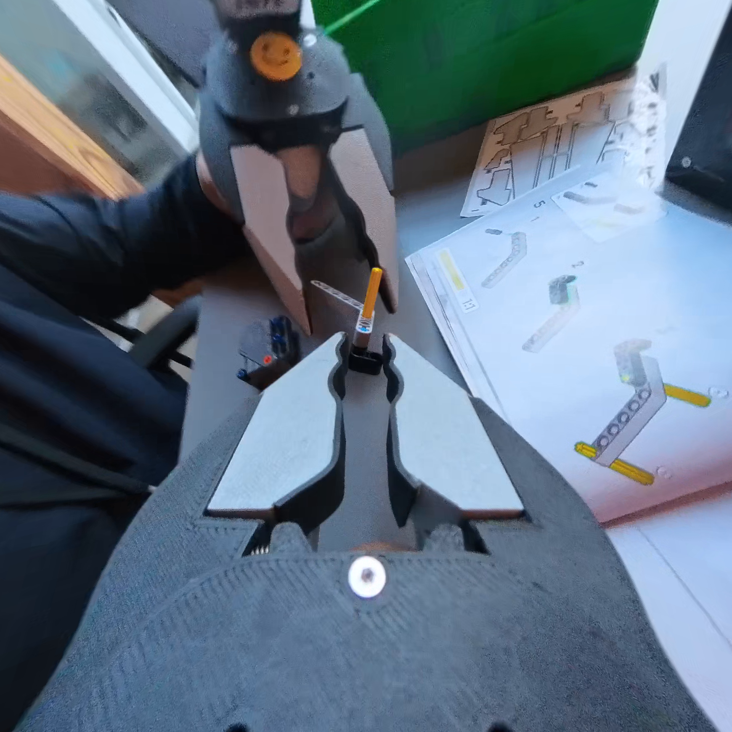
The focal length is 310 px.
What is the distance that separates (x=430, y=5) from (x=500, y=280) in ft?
0.611

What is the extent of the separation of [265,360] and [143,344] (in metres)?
0.410

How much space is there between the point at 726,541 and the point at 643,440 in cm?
4.0

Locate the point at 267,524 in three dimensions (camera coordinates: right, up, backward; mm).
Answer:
(-20, -32, -62)

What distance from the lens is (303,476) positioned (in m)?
0.070

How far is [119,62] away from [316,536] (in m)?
5.091

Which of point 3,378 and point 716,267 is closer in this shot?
point 716,267

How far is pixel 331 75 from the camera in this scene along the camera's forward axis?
0.546ft

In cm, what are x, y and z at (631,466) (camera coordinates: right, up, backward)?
(9.3, -3.5, -10.8)

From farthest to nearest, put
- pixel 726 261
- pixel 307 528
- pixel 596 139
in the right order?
1. pixel 596 139
2. pixel 726 261
3. pixel 307 528

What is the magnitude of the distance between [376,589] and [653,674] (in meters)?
0.040

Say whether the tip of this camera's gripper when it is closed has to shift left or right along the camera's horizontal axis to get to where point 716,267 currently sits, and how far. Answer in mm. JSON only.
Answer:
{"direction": "right", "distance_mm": 146}

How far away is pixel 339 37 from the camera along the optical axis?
8.57 inches

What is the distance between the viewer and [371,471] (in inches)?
6.65

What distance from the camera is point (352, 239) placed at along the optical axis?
26.9cm

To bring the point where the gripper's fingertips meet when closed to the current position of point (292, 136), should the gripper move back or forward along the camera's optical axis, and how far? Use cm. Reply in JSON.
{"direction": "forward", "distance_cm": 1.9}

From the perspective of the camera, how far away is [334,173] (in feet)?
0.549

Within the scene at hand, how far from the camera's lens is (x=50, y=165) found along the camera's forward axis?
0.647 m

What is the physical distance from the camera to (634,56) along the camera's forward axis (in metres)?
0.215

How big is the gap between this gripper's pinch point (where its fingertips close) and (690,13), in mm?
336

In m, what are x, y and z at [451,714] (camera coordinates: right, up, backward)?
(0.010, -0.042, -0.037)

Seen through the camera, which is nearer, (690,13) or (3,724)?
(3,724)

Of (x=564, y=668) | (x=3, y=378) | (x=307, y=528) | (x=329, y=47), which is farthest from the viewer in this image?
(x=3, y=378)

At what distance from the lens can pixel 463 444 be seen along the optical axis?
7.9 cm

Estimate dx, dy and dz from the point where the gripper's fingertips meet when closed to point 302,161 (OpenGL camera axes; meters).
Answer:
(-0.038, 0.109, -0.031)

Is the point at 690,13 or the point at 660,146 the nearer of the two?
the point at 660,146

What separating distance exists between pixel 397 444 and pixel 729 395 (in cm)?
11.6
